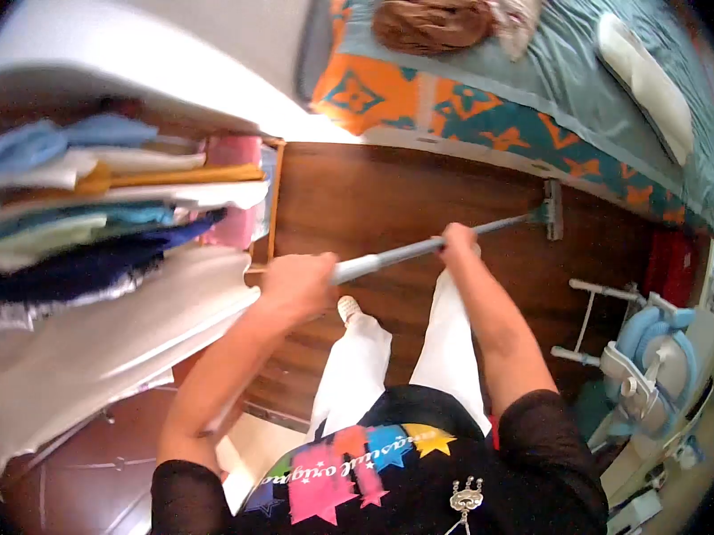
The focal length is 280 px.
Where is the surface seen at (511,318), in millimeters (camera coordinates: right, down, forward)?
(205, 68, 319)

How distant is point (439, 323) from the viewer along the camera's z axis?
2.543ft

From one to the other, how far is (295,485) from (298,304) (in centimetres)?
20.0

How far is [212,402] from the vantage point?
240 millimetres

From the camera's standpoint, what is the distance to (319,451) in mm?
248

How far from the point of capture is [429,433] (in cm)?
23.3

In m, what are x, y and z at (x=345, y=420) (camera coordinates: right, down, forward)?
(-0.026, 0.385, 0.616)

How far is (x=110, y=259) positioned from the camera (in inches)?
15.25

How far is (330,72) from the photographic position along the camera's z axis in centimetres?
58.4

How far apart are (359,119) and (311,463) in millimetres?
790

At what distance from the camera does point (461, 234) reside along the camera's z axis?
487 mm

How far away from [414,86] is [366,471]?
2.436ft

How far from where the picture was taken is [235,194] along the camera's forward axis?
0.855 m

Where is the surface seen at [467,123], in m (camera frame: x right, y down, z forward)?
(0.309, -0.400, 0.645)

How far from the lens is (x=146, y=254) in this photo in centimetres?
50.5

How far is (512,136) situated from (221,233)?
1.144 metres
